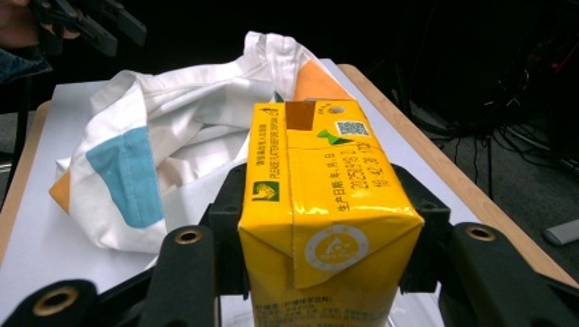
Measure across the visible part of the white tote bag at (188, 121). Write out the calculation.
True span: about 29.7 cm
Endpoints: (72, 217), (291, 38)
Span in pixels = sqrt((291 - 72)^2 + (217 - 38)^2) = 283 px
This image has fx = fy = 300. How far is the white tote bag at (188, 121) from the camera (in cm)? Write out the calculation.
Depth = focal length * true span / span in pixels = 300 * 29.7 / 283 = 31.5 cm
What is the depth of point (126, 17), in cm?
35.5
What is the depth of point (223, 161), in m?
0.397
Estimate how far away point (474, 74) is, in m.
1.386
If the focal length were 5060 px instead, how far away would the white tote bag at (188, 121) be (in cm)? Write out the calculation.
Depth = focal length * true span / span in pixels = 5060 * 29.7 / 283 = 531.0 cm
